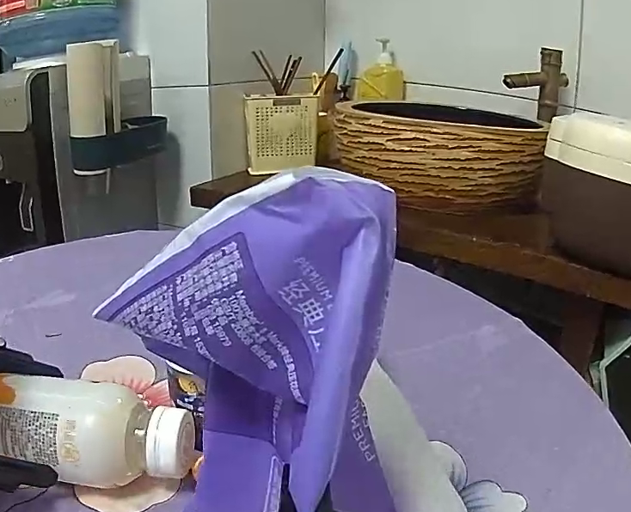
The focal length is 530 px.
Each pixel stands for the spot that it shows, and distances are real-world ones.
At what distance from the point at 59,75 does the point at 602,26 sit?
3.366ft

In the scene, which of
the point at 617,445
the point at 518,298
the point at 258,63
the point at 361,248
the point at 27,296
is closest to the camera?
the point at 361,248

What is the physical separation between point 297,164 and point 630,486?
0.870 metres

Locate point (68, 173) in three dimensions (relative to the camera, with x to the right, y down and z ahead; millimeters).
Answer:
(-442, -162, 877)

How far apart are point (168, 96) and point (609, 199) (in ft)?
2.660

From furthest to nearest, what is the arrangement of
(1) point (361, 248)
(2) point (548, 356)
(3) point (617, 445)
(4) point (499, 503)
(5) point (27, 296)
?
1. (5) point (27, 296)
2. (2) point (548, 356)
3. (3) point (617, 445)
4. (4) point (499, 503)
5. (1) point (361, 248)

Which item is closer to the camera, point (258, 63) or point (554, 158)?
point (554, 158)

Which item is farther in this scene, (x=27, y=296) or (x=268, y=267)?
(x=27, y=296)

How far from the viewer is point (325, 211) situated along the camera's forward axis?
0.112m

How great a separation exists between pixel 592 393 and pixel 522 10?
899mm

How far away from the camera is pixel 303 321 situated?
0.386 ft

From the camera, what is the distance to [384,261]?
112 millimetres

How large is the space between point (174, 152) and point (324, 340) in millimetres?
999

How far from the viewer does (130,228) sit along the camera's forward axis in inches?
40.33

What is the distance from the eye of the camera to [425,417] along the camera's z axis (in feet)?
1.116

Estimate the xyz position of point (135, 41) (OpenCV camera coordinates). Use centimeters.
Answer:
(-36.6, -46.0, 99.6)

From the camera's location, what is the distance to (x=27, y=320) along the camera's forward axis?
0.462 m

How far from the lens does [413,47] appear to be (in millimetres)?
1123

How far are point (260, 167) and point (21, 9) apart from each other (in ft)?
1.895

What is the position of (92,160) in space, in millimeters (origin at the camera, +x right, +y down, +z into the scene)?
(-384, -178, 857)

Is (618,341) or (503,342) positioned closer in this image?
(503,342)

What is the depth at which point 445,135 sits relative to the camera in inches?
28.52

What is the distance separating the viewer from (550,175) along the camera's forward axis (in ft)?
2.099
